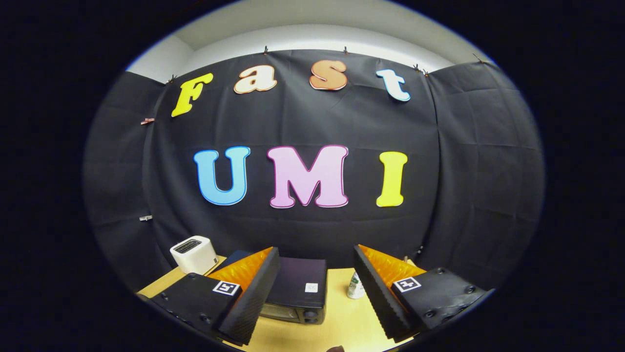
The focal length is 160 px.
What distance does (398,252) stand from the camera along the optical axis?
85.3 centimetres

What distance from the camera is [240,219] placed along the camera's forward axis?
2.470 ft

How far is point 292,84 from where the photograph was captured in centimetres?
67.8

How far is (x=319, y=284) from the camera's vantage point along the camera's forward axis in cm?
32.8

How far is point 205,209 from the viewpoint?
732 millimetres

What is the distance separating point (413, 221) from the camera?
0.835 m

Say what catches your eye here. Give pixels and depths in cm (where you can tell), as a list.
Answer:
- pale wooden table (342,320)
- small white bottle (356,286): 41.6 cm
- dark boxy toaster oven (297,291): 30.0 cm
- white toaster (194,254): 43.2 cm

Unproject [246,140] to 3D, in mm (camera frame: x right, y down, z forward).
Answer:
(-341, -238, 708)

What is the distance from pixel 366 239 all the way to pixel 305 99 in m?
0.915

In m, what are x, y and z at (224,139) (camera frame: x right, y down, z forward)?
(-0.467, -0.253, 0.696)

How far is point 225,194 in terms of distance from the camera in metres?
0.732

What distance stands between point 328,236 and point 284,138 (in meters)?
0.611

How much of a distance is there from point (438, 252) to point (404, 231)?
0.366 metres

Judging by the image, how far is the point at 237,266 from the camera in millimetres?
95

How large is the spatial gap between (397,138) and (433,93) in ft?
1.841
